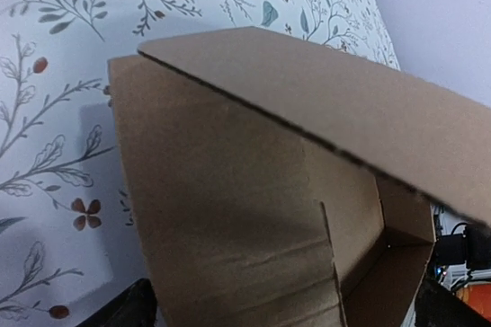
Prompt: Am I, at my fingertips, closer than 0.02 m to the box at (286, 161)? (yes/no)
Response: no

